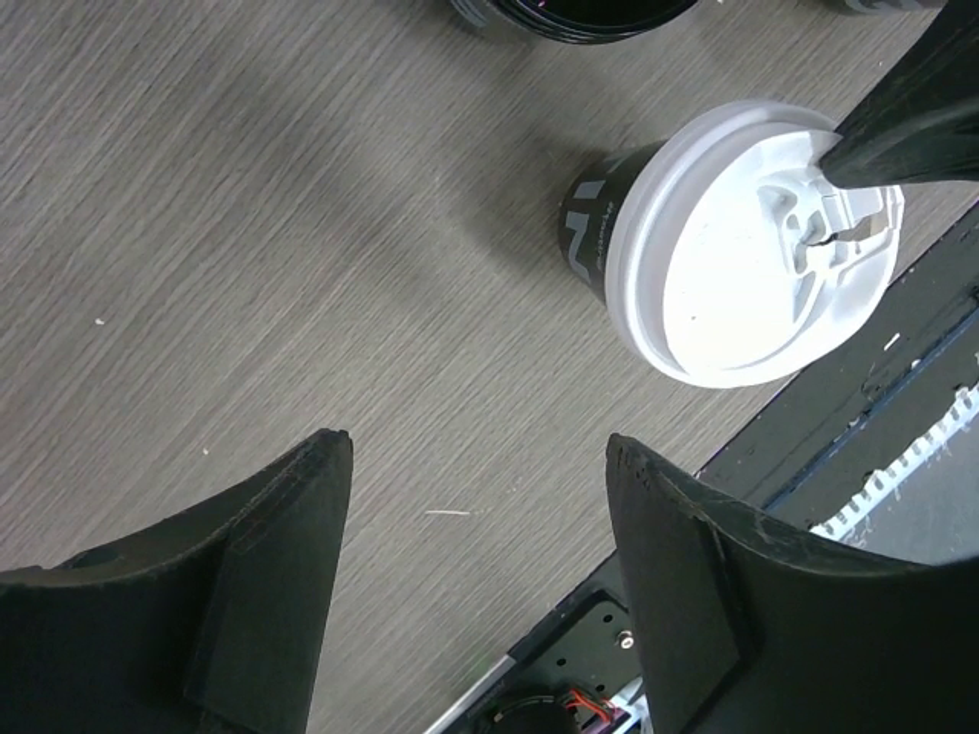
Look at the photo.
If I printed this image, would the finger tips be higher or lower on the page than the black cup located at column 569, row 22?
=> Lower.
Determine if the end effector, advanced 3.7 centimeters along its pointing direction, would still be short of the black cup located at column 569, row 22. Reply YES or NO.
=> YES.
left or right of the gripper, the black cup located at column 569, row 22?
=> Right.
